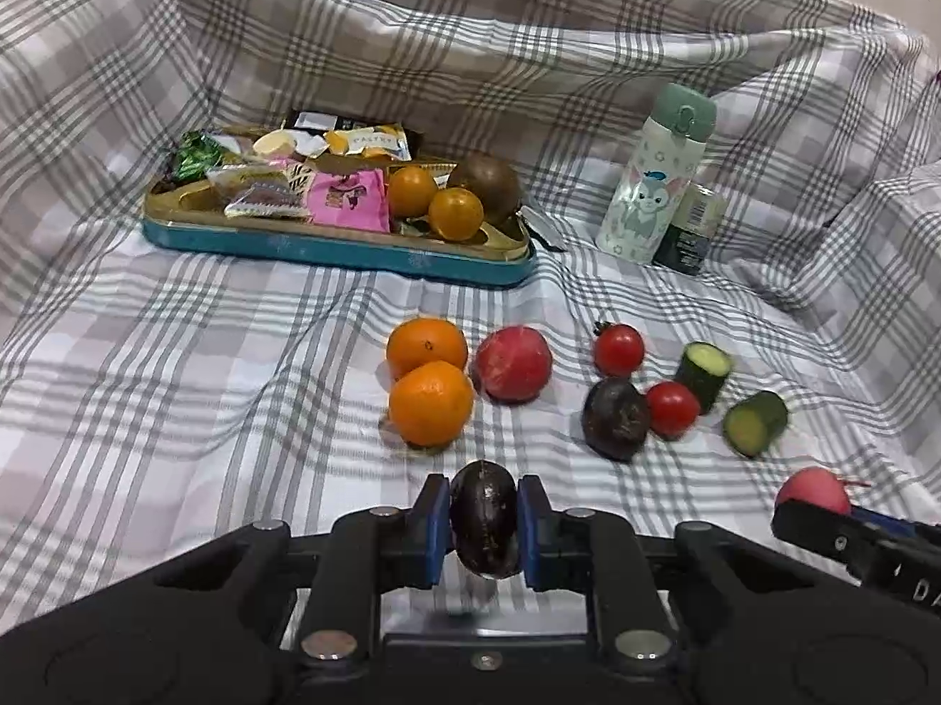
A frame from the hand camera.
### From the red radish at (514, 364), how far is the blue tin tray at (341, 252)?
6.1 inches

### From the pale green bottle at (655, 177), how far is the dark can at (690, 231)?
3.1 inches

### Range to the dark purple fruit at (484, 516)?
5.6 inches

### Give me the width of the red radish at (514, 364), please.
1.7 inches

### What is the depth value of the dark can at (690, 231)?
20.2 inches

